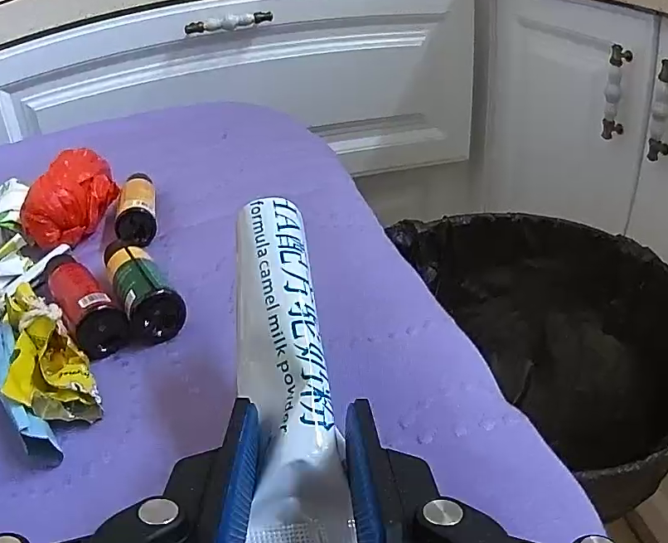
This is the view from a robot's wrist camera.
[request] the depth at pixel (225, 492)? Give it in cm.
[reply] 8.3 centimetres
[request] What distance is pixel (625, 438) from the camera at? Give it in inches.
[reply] 13.6 inches
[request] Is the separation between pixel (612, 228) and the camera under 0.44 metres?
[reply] no
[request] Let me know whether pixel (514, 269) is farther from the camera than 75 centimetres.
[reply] no
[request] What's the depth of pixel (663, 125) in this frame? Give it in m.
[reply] 0.452 metres
